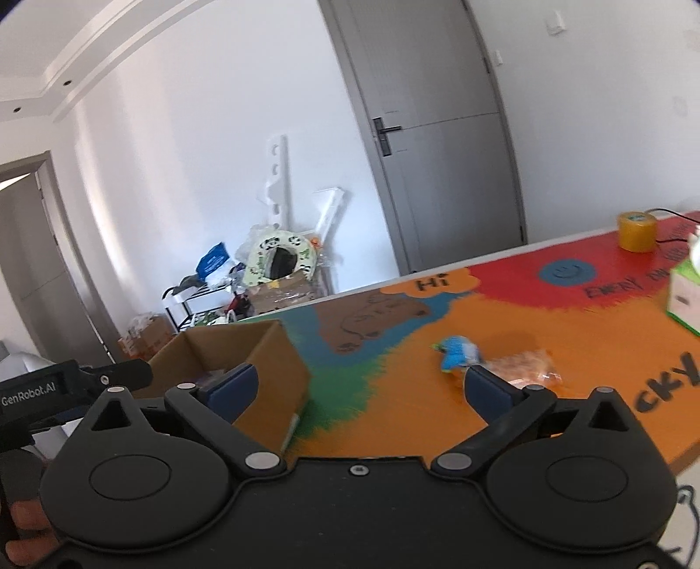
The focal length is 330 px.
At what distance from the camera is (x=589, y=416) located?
6.4 cm

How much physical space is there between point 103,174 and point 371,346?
264.1cm

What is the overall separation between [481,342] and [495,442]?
31.6 cm

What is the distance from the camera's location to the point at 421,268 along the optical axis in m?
2.063

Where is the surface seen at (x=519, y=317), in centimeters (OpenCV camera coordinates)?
(19.9, 3.5, 37.4)

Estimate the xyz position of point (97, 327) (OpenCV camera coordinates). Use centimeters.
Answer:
(-224.8, 32.7, 213.1)

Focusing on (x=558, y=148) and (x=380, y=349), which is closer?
(x=380, y=349)

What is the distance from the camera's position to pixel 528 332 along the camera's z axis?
13.49 inches

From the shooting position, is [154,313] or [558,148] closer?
[558,148]

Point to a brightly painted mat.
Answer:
[502,332]

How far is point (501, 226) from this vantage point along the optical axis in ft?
6.310

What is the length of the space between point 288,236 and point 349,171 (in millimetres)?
541

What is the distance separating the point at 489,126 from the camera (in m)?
1.672

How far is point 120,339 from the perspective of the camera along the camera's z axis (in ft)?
7.158

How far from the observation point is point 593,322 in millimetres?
312

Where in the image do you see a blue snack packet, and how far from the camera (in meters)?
(455,352), 0.314 meters

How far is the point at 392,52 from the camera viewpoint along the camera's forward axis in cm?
152.6

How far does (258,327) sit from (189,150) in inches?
78.94

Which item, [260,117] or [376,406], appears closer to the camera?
[376,406]
